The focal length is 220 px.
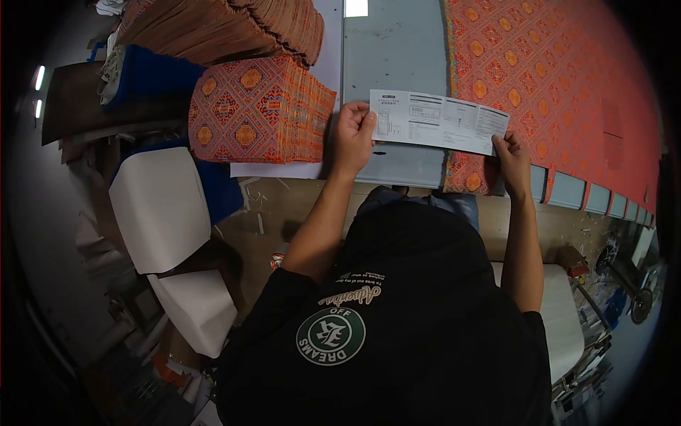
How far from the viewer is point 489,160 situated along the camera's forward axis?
37.0 centimetres

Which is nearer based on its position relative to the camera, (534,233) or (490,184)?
(534,233)

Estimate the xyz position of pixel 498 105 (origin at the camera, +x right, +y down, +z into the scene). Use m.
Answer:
(0.337, -0.222, 0.334)

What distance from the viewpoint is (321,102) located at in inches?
15.35

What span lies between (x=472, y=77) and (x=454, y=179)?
9.09 inches

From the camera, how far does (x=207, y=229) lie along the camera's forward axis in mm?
1123

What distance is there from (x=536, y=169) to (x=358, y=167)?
0.448m

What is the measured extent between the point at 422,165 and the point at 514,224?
0.232 meters

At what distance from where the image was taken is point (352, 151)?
1.238 feet

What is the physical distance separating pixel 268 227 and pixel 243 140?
1.457 m

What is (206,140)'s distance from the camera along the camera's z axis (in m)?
0.319

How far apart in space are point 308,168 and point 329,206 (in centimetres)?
14.7

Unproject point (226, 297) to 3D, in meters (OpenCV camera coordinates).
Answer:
(-0.854, 0.653, 1.371)

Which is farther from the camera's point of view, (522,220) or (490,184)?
(490,184)

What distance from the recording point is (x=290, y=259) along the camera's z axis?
0.382 m

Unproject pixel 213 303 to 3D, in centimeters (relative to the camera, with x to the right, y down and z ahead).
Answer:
(-91.2, 67.2, 127.0)

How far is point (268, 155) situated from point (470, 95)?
40.9 centimetres

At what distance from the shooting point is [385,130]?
14.97 inches

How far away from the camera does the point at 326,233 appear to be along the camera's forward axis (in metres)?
0.390

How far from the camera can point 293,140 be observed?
0.332 m
